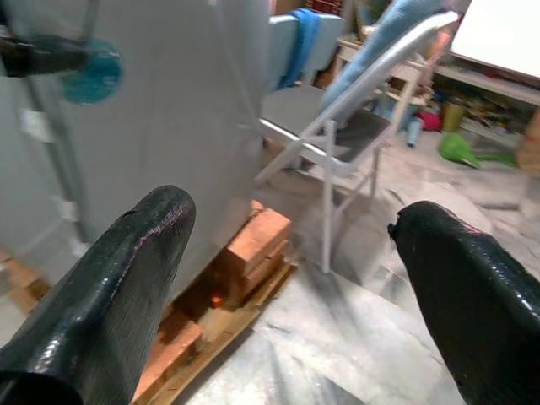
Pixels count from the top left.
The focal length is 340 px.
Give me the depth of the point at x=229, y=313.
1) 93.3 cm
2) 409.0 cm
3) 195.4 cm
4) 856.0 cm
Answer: 1) 93.3 cm
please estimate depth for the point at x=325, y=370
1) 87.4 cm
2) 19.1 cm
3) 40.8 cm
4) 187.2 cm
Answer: 1) 87.4 cm
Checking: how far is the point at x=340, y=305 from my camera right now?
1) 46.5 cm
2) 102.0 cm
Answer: 2) 102.0 cm
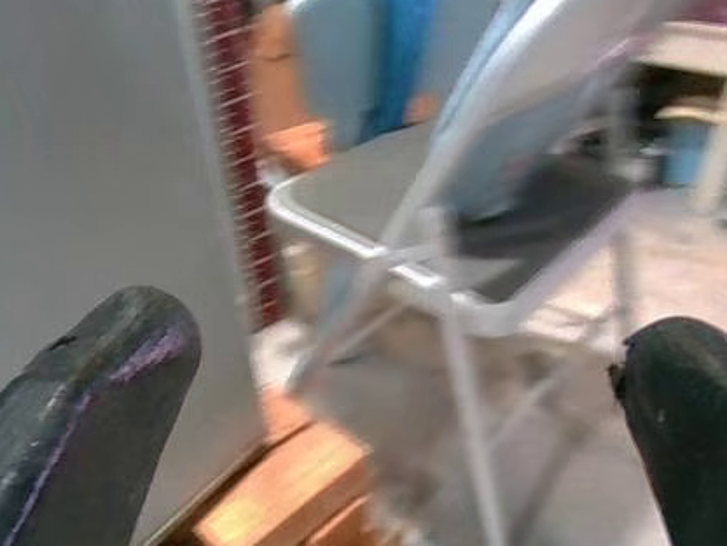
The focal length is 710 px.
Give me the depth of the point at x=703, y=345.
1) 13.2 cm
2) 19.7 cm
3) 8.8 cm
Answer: 3) 8.8 cm
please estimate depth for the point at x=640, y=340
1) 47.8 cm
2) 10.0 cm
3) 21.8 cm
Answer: 2) 10.0 cm
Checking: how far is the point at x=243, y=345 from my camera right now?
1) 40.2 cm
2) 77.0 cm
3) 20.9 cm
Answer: 2) 77.0 cm
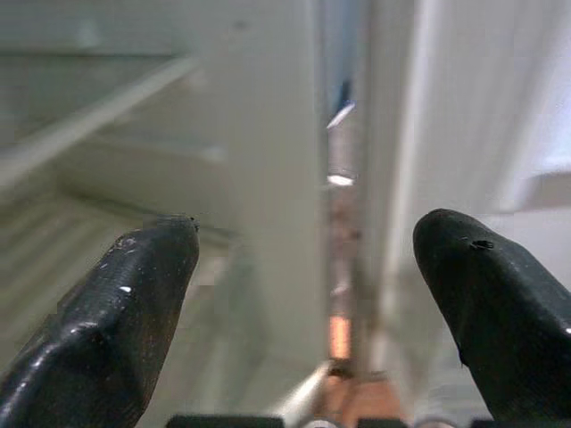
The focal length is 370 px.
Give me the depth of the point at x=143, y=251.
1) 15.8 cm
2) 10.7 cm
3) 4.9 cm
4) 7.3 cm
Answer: 4) 7.3 cm
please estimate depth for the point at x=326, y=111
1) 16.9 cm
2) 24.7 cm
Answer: 2) 24.7 cm
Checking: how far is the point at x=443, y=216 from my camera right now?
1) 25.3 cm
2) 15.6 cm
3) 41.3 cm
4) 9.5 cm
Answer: 4) 9.5 cm
